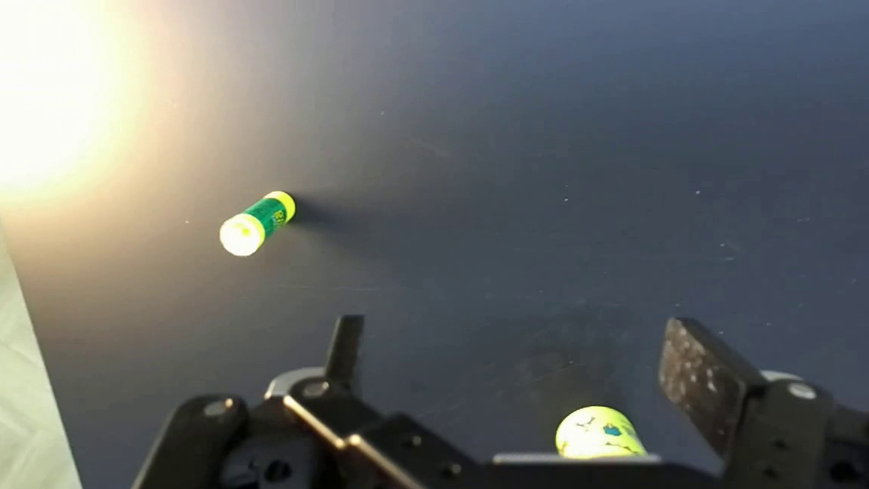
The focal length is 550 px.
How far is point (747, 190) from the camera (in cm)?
52.1
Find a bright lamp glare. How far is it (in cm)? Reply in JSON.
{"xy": [34, 90], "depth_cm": 52.8}
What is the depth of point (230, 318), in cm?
59.7
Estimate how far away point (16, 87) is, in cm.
52.8
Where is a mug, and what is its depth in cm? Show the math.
Pixel: (599, 433)
Opposite edges: (555, 434), (634, 430)
Apparent size = sqrt((634 - 555)^2 + (434 - 430)^2) = 79 px
True size: about 8.1 cm
Distance = focal length * true size / apparent size = 550 * 8.1 / 79 = 56.4 cm
